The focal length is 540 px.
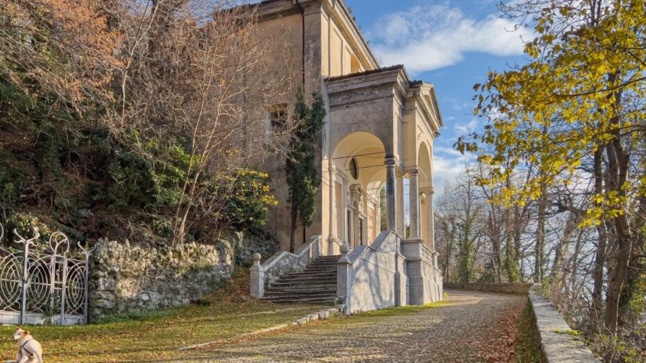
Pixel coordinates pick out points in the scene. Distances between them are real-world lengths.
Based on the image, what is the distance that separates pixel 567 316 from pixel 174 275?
9.43 meters

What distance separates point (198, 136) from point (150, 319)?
5.16 m

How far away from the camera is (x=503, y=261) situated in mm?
36450

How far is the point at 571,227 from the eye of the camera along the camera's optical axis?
13027 mm

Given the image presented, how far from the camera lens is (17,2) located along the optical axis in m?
11.0

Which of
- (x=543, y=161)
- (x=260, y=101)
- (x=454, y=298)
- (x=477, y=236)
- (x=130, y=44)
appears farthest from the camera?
(x=477, y=236)

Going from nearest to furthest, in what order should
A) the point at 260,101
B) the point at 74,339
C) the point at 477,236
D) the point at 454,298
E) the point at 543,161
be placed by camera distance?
the point at 543,161, the point at 74,339, the point at 260,101, the point at 454,298, the point at 477,236

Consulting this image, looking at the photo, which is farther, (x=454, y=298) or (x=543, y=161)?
(x=454, y=298)

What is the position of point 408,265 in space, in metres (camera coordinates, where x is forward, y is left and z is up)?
(20.32, -3.23, -3.18)

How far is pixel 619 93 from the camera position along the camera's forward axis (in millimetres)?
8502

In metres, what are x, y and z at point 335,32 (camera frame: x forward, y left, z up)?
(21.84, -0.51, 6.09)

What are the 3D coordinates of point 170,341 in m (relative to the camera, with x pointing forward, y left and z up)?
(8.83, 2.50, -2.62)

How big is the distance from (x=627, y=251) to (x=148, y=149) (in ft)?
38.8

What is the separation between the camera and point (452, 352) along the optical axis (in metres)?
7.74

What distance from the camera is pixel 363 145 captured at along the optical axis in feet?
77.4

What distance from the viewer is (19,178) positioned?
13.7 m

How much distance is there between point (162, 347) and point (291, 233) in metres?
11.1

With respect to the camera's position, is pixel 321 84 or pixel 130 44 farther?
pixel 321 84

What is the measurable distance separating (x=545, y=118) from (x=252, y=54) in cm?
1139

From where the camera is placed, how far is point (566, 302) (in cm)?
1132

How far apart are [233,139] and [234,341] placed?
9.13 m

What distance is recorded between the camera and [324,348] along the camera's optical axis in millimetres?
7985

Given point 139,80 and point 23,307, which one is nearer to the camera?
point 23,307
